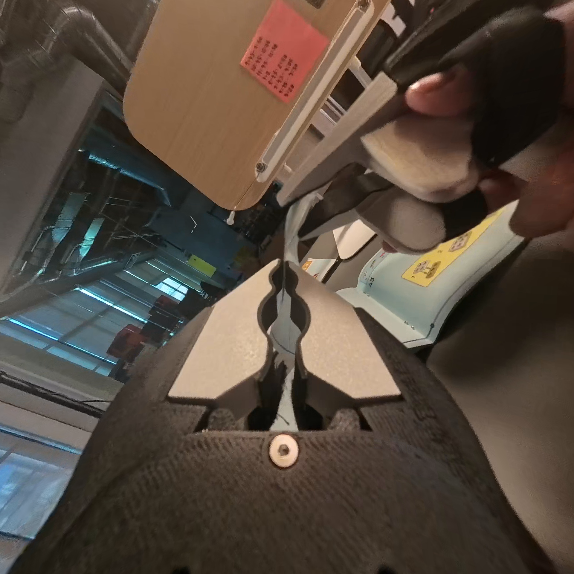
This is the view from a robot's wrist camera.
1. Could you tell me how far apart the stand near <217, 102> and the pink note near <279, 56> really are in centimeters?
Approx. 9.3cm
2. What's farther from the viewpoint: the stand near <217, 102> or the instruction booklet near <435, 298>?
The stand
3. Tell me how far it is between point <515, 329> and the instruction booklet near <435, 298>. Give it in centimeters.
Approx. 4.9cm
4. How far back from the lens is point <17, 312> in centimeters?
Approx. 349.5cm
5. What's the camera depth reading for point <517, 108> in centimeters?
Approx. 8.2cm
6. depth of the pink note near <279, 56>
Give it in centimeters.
Approx. 28.9cm
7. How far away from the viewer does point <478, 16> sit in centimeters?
Approx. 8.3cm
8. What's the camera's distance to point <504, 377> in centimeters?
Approx. 12.2cm
